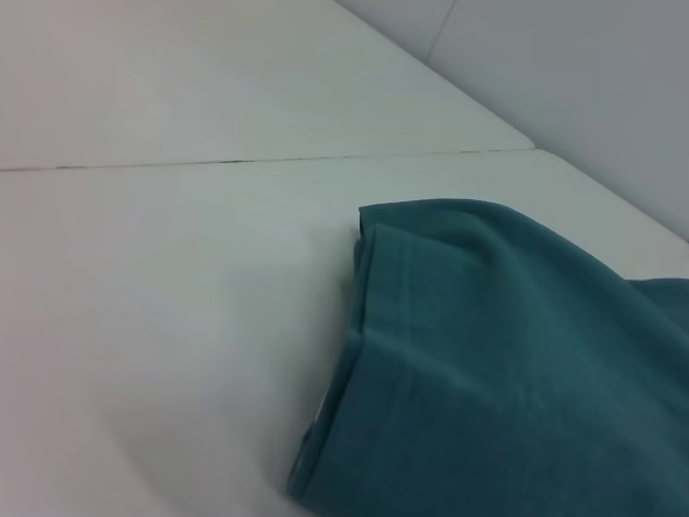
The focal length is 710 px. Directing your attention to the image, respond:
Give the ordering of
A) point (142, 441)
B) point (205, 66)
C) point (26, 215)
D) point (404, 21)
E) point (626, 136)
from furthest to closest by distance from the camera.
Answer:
point (404, 21) > point (626, 136) > point (205, 66) > point (26, 215) > point (142, 441)

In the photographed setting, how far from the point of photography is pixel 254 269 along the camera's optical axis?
35.5cm

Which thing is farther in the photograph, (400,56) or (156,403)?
(400,56)

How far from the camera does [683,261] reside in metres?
0.68

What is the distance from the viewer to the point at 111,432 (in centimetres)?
23.9

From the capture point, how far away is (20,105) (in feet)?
1.28

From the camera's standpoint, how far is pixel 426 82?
824 millimetres

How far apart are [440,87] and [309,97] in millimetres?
277

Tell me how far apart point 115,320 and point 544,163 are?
57.8 centimetres

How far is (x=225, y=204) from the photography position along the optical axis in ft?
1.30

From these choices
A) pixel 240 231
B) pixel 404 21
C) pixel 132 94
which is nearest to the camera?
pixel 240 231

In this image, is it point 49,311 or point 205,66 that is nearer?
point 49,311

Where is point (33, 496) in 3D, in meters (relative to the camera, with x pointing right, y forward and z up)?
(-0.091, 0.209, -0.070)

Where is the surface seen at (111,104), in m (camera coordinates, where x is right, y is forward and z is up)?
(-0.143, 0.437, 0.095)

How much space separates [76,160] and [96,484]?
201 mm

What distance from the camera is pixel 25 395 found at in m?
0.24

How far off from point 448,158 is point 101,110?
12.45 inches

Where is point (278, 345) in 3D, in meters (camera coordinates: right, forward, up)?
(-0.029, 0.314, -0.039)

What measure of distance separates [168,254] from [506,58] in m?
0.62

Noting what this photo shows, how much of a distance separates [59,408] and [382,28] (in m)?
0.80

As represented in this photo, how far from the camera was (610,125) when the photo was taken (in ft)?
2.55

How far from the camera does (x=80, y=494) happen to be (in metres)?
0.22

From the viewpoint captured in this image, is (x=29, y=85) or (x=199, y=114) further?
(x=199, y=114)
